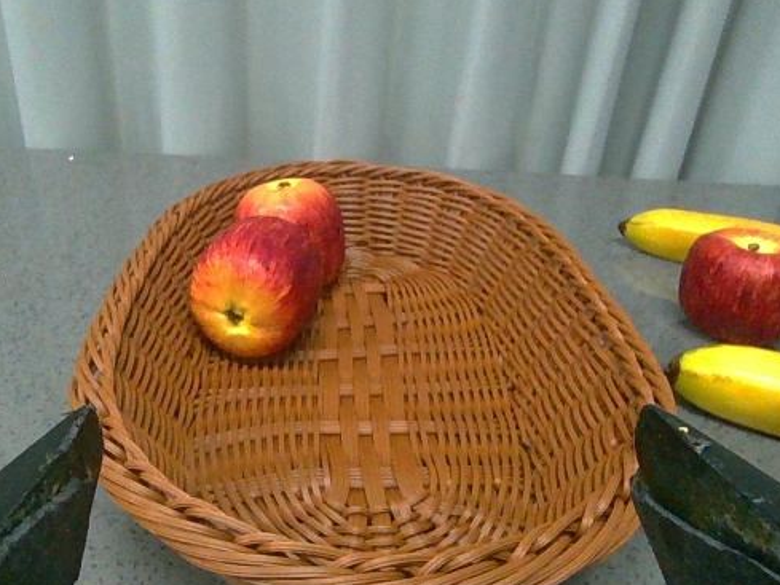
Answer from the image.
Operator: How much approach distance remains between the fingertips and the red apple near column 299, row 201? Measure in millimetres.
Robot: Roughly 264 mm.
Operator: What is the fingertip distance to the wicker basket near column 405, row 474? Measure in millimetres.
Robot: My estimate: 186 mm.
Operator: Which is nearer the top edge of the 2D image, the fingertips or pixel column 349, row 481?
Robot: The fingertips are nearer the top of the 2D image than pixel column 349, row 481.
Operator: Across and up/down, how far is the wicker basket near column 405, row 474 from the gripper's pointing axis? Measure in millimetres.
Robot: It's 37 mm to the right and 138 mm down in the gripper's frame.
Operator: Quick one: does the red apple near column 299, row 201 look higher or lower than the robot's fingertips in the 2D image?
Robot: The red apple near column 299, row 201 is higher in the 2D image.
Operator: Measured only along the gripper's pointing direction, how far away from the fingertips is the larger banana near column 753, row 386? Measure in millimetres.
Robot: 168 mm.
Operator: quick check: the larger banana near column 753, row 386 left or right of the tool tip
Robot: Right, as far as I can tell.
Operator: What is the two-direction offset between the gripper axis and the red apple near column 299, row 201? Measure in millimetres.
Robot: Aligning the claw with the red apple near column 299, row 201 in the end effector's frame takes 9 mm to the left and 74 mm down.
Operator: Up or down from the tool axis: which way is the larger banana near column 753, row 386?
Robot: In the gripper's frame, the vertical direction toward the larger banana near column 753, row 386 is down.
